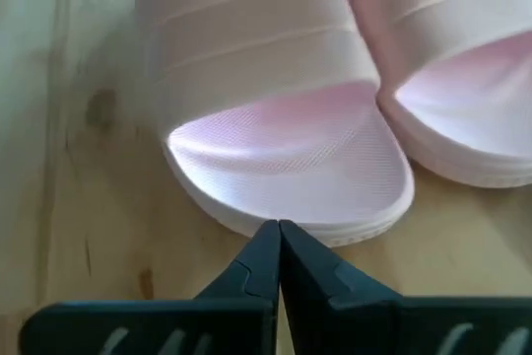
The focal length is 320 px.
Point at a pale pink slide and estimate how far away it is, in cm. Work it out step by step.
Position in the image: (283, 151)
Edges: (161, 136), (374, 100)
Span in pixels = √((374 - 161)² + (136 - 100)²) = 216 px
Physical span ≈ 9.2 cm
Distance = focal length · physical span / span in pixels = 320 · 9.2 / 216 = 13.6 cm
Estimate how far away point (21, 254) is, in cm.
13.9
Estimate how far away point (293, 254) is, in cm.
8.2
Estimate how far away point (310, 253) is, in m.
0.078
